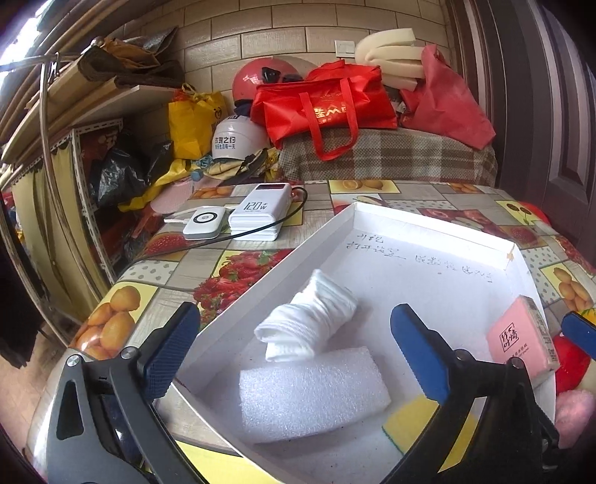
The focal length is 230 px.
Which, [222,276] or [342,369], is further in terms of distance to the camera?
[222,276]

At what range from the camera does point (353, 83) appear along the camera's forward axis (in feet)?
1.631

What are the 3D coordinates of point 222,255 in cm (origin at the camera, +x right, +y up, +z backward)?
(-9.5, -1.5, -29.0)

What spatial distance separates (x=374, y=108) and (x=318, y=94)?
0.516 feet

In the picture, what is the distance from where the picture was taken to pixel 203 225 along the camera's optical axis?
335 mm

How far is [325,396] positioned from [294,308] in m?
0.062

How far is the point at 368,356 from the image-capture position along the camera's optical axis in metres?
0.134

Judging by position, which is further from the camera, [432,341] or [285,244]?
[285,244]

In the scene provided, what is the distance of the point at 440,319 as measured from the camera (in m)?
0.171

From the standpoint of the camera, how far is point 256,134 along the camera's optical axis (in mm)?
688

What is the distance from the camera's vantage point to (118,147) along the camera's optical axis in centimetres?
64.2

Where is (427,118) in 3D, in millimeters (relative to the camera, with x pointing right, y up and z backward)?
(402, 380, -538)

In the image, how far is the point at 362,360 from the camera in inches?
5.18

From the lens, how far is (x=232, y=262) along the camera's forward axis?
10.93 inches

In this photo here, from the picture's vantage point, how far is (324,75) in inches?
20.91

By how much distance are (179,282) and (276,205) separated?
17.0 centimetres

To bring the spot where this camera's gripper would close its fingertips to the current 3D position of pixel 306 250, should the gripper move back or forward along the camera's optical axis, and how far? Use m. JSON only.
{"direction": "forward", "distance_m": 0.100}

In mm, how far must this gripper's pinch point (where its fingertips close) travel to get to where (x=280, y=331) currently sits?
25

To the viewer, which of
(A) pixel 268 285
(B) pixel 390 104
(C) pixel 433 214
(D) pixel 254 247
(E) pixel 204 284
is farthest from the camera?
(B) pixel 390 104

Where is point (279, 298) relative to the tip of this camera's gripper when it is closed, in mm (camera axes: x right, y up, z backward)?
(-13, -14, -71)

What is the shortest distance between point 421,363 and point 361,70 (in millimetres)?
712

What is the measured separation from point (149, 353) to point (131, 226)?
1039 mm

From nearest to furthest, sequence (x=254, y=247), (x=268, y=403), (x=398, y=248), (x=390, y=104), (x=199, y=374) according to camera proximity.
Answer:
1. (x=268, y=403)
2. (x=199, y=374)
3. (x=398, y=248)
4. (x=254, y=247)
5. (x=390, y=104)

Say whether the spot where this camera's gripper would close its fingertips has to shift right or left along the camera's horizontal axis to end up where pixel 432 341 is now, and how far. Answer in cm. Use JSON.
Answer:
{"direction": "right", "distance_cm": 5.3}

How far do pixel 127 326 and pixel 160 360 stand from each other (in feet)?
0.564

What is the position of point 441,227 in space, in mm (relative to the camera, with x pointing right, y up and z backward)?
(194, 22, -259)

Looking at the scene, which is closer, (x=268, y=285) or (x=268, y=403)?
(x=268, y=403)
